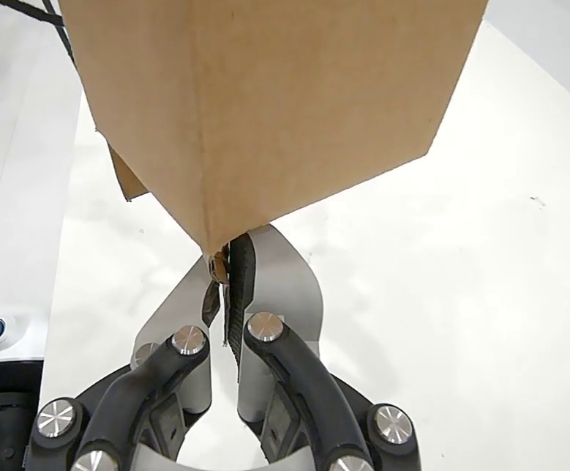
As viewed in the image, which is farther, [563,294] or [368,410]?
[563,294]

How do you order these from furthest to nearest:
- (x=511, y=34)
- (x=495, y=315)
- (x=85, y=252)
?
1. (x=511, y=34)
2. (x=85, y=252)
3. (x=495, y=315)

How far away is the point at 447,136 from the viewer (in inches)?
15.90

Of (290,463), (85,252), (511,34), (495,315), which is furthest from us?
(511,34)

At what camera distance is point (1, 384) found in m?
0.596

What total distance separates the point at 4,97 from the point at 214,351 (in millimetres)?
1901

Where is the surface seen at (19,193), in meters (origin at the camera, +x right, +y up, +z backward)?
(-0.964, 0.149, -1.139)

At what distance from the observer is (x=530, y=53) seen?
1679mm

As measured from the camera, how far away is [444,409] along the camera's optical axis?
0.256 m

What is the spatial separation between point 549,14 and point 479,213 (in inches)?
87.03

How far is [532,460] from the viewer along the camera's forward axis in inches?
9.37

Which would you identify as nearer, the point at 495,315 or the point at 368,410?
the point at 368,410

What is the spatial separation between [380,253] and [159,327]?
26.3cm

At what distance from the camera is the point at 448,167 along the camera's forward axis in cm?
37.9

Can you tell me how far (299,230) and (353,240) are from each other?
51 mm

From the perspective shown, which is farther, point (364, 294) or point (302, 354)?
point (364, 294)

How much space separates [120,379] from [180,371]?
1.3 centimetres

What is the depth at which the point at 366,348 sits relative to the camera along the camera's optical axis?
0.280 metres

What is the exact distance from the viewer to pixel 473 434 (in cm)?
24.7

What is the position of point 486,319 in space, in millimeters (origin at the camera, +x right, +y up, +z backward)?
(157, -67, -292)

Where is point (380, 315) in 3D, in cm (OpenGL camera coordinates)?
(7.4, -6.7, -29.5)

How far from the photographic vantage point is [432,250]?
32.6cm

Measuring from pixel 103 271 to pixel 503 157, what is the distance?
423mm
